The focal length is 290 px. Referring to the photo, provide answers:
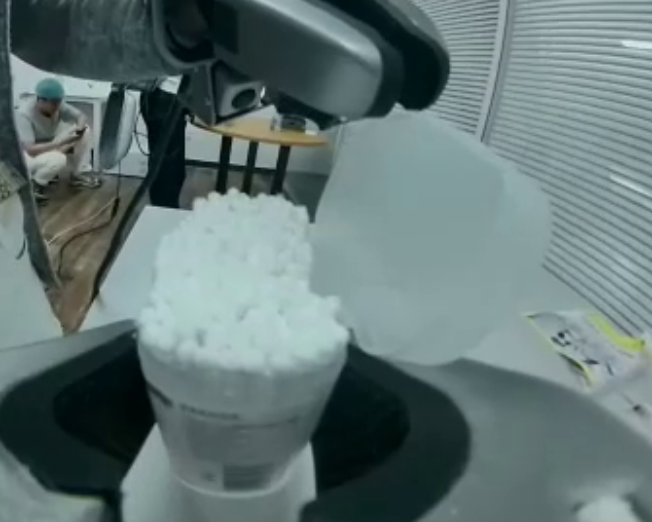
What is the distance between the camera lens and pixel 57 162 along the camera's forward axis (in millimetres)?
1671

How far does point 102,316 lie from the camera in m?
0.300

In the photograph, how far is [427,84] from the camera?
0.103m

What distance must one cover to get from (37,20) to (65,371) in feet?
0.990

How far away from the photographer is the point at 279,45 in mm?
69

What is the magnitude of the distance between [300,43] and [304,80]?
0.035 ft

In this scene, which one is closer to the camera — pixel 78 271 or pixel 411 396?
pixel 411 396

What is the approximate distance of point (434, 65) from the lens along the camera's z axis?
95 millimetres

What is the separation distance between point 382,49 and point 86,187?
293.1 centimetres

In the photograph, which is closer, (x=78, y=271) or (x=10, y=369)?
(x=10, y=369)

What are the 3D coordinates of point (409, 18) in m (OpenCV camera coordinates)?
(0.041, -0.094, 0.097)

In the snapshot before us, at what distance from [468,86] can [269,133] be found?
1.225m

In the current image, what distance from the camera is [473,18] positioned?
898 millimetres

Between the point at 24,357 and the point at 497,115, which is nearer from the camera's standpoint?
the point at 24,357

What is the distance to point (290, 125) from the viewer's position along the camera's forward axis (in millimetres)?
1920

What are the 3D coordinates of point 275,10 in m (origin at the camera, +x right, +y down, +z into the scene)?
(-0.011, -0.073, 0.066)

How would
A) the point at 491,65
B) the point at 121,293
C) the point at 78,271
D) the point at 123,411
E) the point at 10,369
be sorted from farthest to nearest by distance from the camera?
the point at 78,271 > the point at 491,65 > the point at 121,293 > the point at 123,411 > the point at 10,369

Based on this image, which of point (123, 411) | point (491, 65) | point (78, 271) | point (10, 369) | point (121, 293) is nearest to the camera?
point (10, 369)

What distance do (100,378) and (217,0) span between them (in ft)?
0.430

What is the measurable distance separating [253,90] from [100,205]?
8.084ft

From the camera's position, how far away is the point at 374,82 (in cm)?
6.8

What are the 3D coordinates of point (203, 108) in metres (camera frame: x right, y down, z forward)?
(-0.073, -0.093, 0.152)

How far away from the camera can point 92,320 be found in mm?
290
